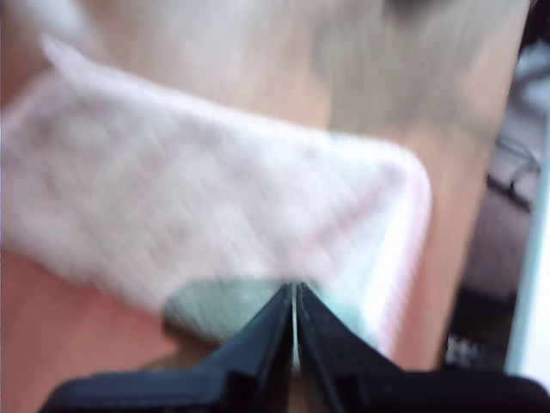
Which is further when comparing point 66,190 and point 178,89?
point 178,89

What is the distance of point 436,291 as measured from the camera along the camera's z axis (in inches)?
7.89

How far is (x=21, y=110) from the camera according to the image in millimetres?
296

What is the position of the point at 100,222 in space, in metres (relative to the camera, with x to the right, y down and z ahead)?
(-0.109, 0.007, 0.236)

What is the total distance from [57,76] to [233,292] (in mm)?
239

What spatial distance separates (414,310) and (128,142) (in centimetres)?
21.0

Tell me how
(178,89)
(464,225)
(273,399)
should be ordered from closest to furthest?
1. (273,399)
2. (464,225)
3. (178,89)

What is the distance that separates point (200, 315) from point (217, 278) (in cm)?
2.1

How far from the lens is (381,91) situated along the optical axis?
0.886 ft

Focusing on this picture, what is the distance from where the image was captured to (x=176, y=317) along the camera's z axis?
0.668 feet

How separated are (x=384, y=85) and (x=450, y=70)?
0.156 ft

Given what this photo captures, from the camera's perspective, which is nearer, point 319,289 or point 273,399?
point 273,399

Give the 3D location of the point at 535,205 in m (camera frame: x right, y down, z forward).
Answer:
(0.145, -0.003, 0.222)

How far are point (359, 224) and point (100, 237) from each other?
0.497 ft

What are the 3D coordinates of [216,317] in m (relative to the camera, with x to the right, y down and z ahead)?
(-0.033, 0.055, 0.200)

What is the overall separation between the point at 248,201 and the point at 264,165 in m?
0.03

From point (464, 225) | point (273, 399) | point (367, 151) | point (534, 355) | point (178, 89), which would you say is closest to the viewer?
point (273, 399)

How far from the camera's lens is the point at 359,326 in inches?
7.52

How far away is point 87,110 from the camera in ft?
0.95

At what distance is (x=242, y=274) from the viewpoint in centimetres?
21.2

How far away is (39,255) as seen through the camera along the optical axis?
23.1cm

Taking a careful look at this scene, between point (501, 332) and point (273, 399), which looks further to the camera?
point (501, 332)

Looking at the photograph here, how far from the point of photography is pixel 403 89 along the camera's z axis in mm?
269
